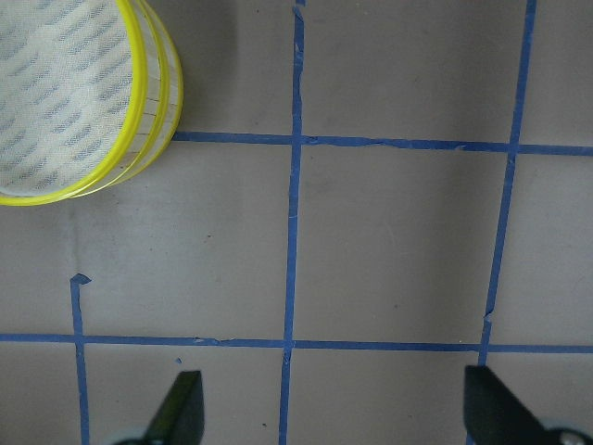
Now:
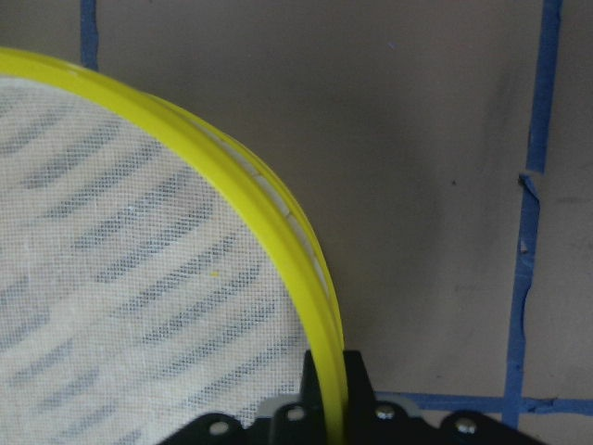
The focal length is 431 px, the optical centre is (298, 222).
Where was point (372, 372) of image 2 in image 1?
[220, 121]
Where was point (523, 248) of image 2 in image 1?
[297, 48]
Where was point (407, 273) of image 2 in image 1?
[236, 63]
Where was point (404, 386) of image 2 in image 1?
[238, 129]
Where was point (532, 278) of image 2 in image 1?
[303, 66]
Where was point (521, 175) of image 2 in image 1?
[293, 6]
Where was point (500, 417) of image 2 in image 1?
[291, 147]
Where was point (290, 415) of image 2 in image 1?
on the gripper
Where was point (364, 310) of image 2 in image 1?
[214, 84]
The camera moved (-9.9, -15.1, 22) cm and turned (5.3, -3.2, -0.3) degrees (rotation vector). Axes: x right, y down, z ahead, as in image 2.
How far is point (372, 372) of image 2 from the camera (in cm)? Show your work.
Same point in image 1: (220, 121)
Lens distortion: small
Corrected for the turn = (220, 121) rotated by (-5.3, 3.2, 0.3) degrees = (246, 163)
Parallax in y = 163 - 372 = -209 px
Pixels from centre = 163 - 222 = -59 px
Depth = (focal length * move down - pixels from centre * move ahead) / parallax = (431 * (-15.1) - (-59) * 22) / (-209) = (-6508.1 - (-1298)) / (-209) = -5210.1 / (-209) = 24.9 cm
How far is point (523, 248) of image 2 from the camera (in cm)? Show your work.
Same point in image 1: (297, 48)
Lens distortion: small
Corrected for the turn = (297, 48) rotated by (-5.3, 3.2, 0.3) degrees = (322, 93)
Parallax in x = 322 - 523 = -201 px
Pixels from centre = 322 - 298 = 24 px
Depth = (focal length * move right - pixels from centre * move ahead) / parallax = (431 * (-9.9) - 24 * 22) / (-201) = (-4266.9 - 528) / (-201) = -4794.9 / (-201) = 23.9 cm
